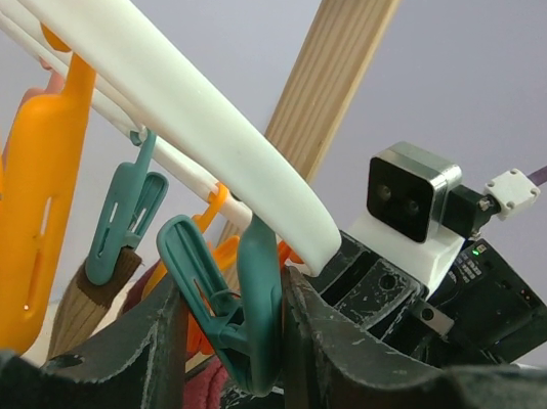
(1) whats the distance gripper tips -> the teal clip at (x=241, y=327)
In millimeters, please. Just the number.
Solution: 31
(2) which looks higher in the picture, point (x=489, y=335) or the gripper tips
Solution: the gripper tips
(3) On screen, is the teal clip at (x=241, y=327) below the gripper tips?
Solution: yes
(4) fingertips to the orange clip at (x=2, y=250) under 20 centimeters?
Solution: yes
